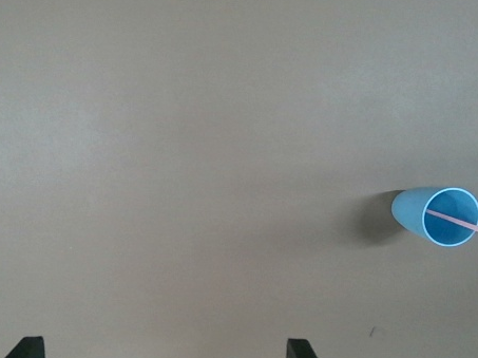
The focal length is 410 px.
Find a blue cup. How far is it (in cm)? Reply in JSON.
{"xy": [456, 203], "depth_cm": 55.9}
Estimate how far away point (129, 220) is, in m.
0.62
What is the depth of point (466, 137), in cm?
62.0
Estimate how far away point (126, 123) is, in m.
0.60
